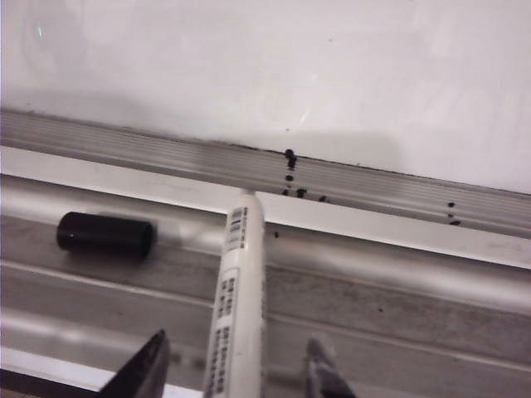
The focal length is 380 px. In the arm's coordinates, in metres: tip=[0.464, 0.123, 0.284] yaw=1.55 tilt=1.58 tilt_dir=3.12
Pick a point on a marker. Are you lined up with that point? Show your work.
Marker: pixel (236, 307)
Where the gripper would land if it went straight down: (235, 344)
Offset right in the image ≈ 0.000 m
Offset up in the image ≈ 0.010 m
Image right, in the arm's axes = (cos(yaw), sin(yaw)) = (cos(1.55), sin(1.55)) = (0.021, 1.000)
Image up, in the arm's axes = (-sin(yaw), cos(yaw)) = (-1.000, 0.021)
Move = offset right · image right + offset up · image up = 0.000 · (0.021, 1.000) + 0.010 · (-1.000, 0.021) = (-0.010, 0.000) m
Goal = tip + move = (0.464, 0.123) + (-0.010, 0.000) = (0.454, 0.123) m
Distance to move = √((-0.010)² + 0.000²) = 0.010 m
Lined up (within 0.02 m)? 0.010 < 0.02, so yes
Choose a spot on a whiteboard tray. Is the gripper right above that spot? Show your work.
Whiteboard tray: pixel (398, 281)
Where the gripper would land if it went straight down: (235, 344)
Offset right in the image ≈ 0.059 m
Offset up in the image ≈ 0.049 m
Image right, in the arm's axes = (cos(yaw), sin(yaw)) = (cos(1.55), sin(1.55)) = (0.021, 1.000)
Image up, in the arm's axes = (-sin(yaw), cos(yaw)) = (-1.000, 0.021)
Move = offset right · image right + offset up · image up = 0.059 · (0.021, 1.000) + 0.049 · (-1.000, 0.021) = (-0.048, 0.060) m
Goal = tip + move = (0.464, 0.123) + (-0.048, 0.060) = (0.416, 0.183) m
Distance to move = √((-0.048)² + 0.060²) = 0.077 m
Lined up (within 0.02 m)? 0.077 ≥ 0.02, so no
